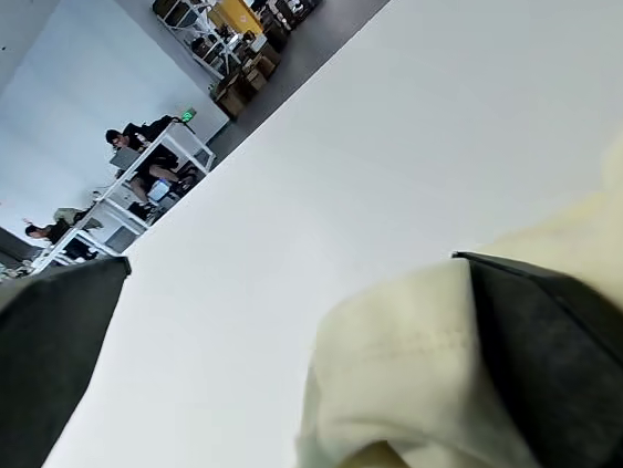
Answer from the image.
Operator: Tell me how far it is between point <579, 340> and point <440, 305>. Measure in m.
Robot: 0.027 metres
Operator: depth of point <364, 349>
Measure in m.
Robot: Depth: 0.084 metres.
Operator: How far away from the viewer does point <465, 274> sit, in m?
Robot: Roughly 0.078 metres.
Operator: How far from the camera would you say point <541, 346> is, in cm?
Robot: The depth is 6.0 centimetres.
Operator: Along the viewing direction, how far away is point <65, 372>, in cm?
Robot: 7.0 centimetres.
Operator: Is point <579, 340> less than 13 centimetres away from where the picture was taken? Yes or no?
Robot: Yes.
